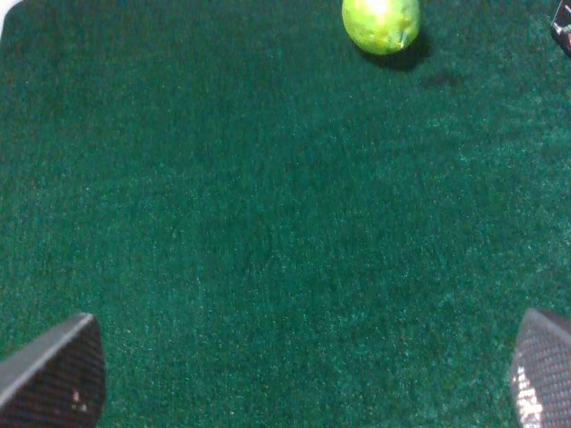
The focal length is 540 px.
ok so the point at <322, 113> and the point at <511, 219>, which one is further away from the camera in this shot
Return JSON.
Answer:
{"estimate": "point at <322, 113>"}
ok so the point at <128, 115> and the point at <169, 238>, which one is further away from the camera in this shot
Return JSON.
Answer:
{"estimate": "point at <128, 115>"}
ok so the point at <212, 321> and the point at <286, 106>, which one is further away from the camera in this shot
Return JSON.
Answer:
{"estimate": "point at <286, 106>"}
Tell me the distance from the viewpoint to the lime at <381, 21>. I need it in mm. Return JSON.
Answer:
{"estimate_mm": 464}
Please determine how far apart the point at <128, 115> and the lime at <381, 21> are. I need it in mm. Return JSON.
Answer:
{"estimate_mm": 235}
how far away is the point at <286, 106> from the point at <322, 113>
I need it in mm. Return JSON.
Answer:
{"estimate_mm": 33}
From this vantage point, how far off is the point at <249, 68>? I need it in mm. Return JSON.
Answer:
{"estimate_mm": 510}
